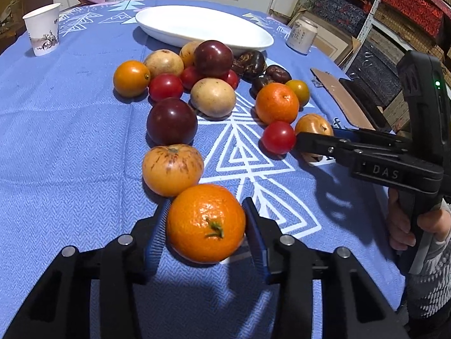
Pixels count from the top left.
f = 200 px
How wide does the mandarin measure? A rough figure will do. 4 cm
